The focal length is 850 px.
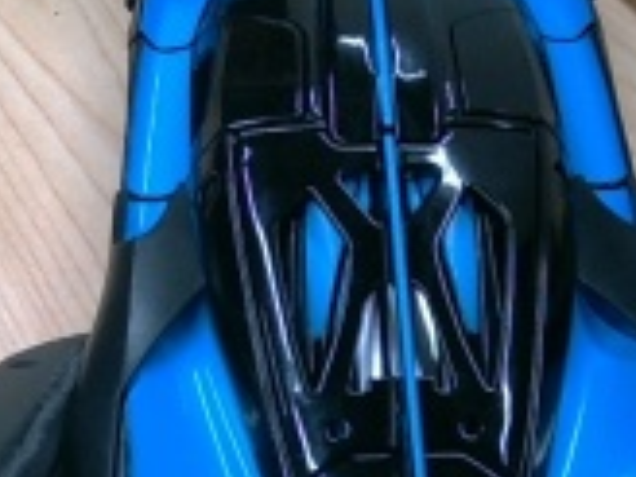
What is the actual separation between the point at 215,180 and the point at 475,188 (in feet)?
0.083

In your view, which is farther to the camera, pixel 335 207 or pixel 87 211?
pixel 87 211

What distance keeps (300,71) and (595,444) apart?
46mm

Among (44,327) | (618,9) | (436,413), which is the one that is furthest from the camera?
(618,9)

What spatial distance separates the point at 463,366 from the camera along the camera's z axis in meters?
0.074

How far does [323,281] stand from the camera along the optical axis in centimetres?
7.8

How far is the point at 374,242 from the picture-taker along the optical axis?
0.259 feet

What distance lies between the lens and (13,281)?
0.124 m

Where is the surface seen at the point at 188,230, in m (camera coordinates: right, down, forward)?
(-0.013, -0.001, 0.083)

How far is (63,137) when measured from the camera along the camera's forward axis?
0.461 feet

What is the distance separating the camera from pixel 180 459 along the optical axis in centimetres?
7.1

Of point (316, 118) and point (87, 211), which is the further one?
point (87, 211)

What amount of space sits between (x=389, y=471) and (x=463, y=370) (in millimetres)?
11

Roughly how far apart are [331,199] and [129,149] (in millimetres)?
24

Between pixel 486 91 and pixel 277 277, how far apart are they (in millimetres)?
30

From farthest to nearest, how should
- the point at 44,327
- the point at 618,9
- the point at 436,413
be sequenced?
the point at 618,9
the point at 44,327
the point at 436,413

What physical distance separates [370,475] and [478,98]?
4.0 cm

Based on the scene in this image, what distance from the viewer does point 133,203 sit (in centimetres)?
8.7

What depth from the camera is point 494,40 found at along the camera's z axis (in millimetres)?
92

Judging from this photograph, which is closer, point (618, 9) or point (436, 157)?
point (436, 157)

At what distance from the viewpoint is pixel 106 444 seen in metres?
0.073

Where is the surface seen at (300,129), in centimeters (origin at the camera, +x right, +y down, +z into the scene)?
(-0.2, -1.1, 8.5)

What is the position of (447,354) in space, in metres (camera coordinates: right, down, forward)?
(0.012, 0.010, 0.075)
